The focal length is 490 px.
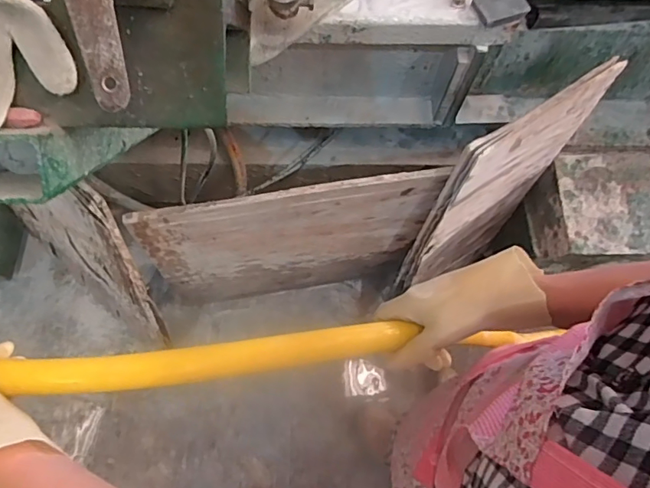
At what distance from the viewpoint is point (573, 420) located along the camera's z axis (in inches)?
9.50

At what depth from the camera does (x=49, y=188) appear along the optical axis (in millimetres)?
342

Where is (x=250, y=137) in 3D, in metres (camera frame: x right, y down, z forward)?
(-0.186, -0.260, 1.170)

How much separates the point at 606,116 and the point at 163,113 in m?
1.070

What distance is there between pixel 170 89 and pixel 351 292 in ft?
3.335

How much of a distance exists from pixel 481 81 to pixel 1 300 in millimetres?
1301

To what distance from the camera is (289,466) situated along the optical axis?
3.870 feet

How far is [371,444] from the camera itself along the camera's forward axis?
119.7 cm

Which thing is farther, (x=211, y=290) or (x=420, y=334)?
(x=211, y=290)

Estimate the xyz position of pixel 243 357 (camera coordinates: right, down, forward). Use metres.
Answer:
(-0.072, 0.096, 0.417)

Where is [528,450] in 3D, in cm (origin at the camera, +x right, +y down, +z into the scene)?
(9.6, 9.8, 24.6)

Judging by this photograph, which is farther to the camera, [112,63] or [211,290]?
[211,290]

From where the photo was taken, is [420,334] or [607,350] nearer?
[607,350]

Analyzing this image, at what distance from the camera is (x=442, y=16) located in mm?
788

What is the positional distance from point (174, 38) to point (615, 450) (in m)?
0.351

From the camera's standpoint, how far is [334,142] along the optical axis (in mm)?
1190

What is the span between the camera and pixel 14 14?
318 millimetres

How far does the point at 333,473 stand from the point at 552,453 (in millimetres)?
1058

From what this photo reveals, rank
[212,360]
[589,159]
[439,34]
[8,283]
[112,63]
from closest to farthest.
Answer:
[112,63]
[212,360]
[439,34]
[589,159]
[8,283]

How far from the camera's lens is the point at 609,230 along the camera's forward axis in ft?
3.474

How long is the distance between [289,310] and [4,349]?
921mm

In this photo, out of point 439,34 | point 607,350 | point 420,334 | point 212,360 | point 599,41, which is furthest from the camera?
point 599,41

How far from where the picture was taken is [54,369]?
38.3cm
